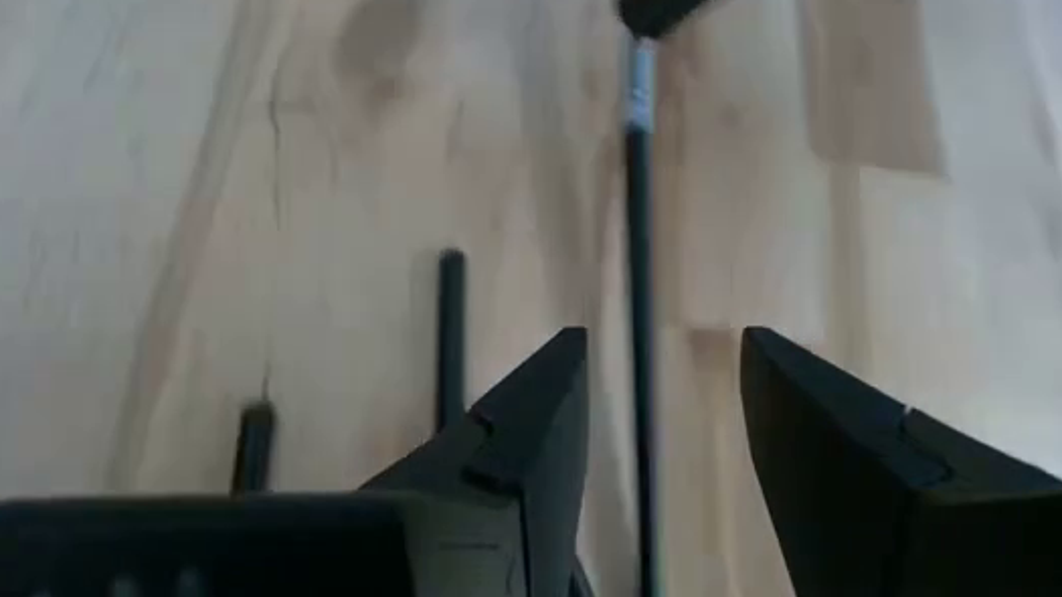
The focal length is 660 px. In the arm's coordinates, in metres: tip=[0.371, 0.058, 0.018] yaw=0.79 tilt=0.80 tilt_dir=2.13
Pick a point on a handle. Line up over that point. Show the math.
Handle: pixel (640, 282)
Where the gripper would land: (625, 387)
Offset right in the image ≈ 0.003 m
Offset up in the image ≈ 0.024 m
Image right, in the arm's axes = (cos(yaw), sin(yaw)) = (cos(0.79), sin(0.79)) = (0.704, 0.710)
Image up, in the arm's axes = (-sin(yaw), cos(yaw)) = (-0.710, 0.704)
Move = offset right × image right + offset up × image up = 0.003 × (0.704, 0.710) + 0.024 × (-0.710, 0.704) = (-0.015, 0.019) m
New position = tip + move = (0.371, 0.058) + (-0.015, 0.019) = (0.356, 0.077) m
Length of the move = √((-0.015)² + 0.019²) = 0.024 m
Lined up before moving (within 0.02 m)? 0.024 ≥ 0.02, so no
